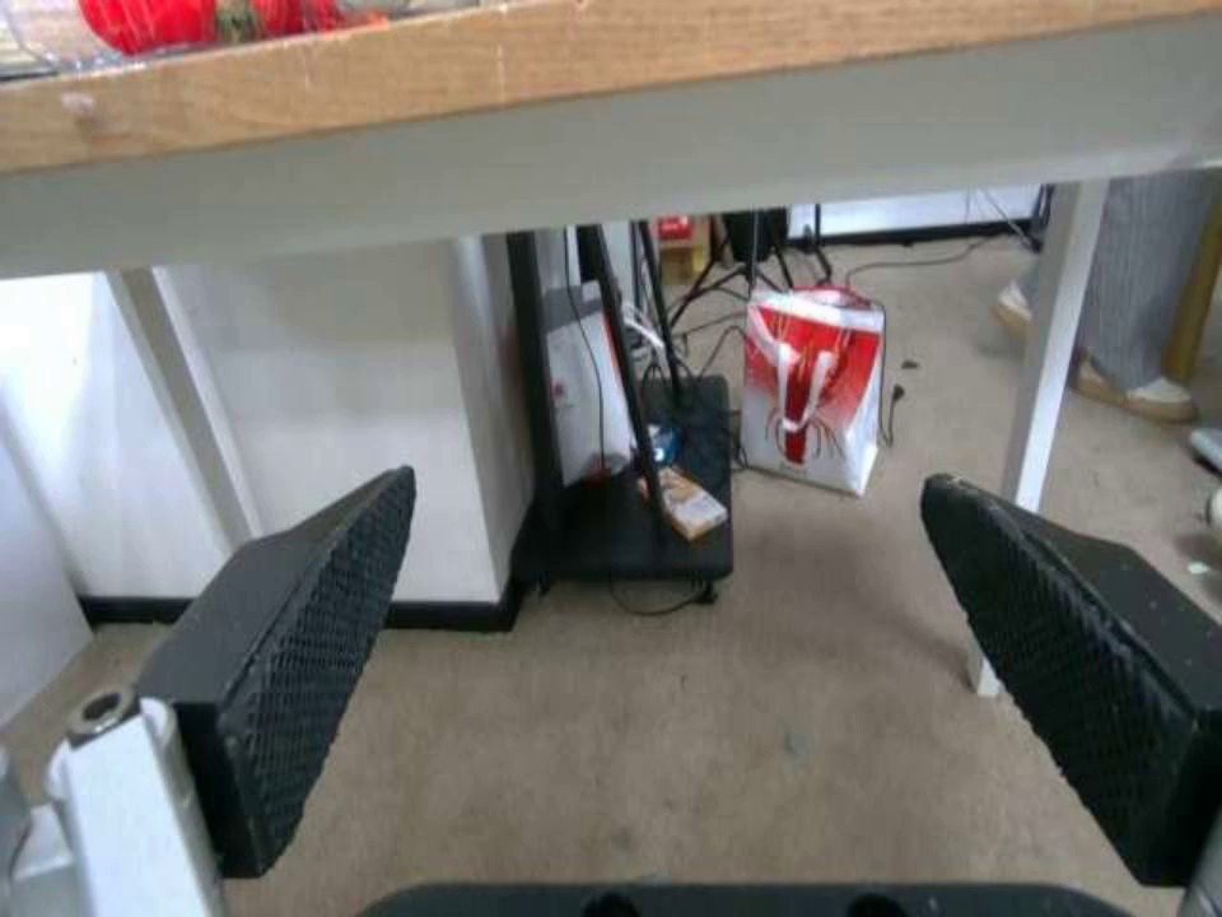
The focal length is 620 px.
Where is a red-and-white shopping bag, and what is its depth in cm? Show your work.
Pixel: (812, 377)
Opposite edges: (744, 384), (879, 392)
Size in pixels = √((879 - 744)² + (392 - 384)²) = 135 px
Physical size ≈ 27.7 cm
Distance = focal length × physical size / size in pixels = 620 × 27.7 / 135 = 127.2 cm
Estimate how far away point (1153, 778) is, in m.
0.071
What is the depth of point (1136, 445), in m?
1.360
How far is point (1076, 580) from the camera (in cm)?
8.3
